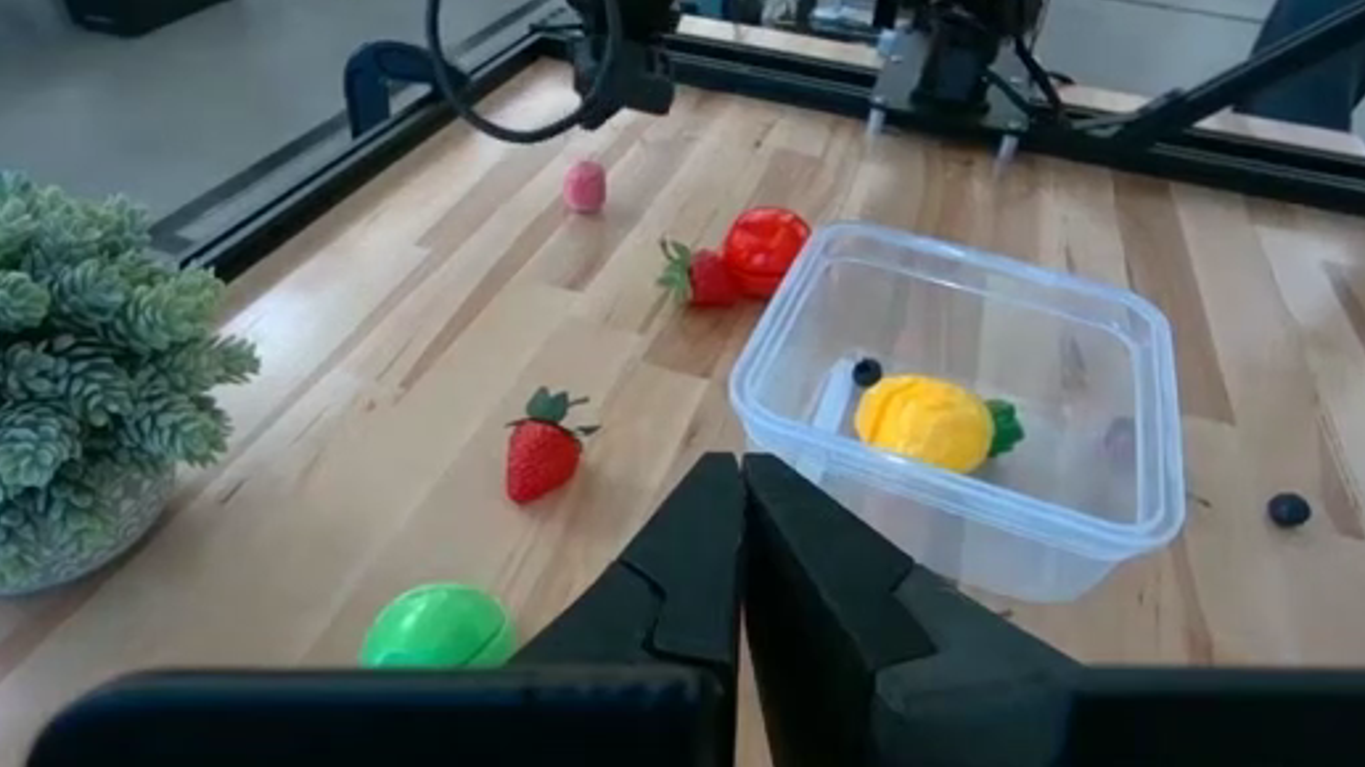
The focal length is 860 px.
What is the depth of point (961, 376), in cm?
45.7
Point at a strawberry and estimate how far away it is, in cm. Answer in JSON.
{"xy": [543, 458], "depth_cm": 36.5}
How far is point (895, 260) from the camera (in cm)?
45.4
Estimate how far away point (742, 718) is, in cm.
30.0
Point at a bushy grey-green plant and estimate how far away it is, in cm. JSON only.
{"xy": [25, 353], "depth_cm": 25.7}
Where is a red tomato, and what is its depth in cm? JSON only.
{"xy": [765, 239], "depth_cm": 48.5}
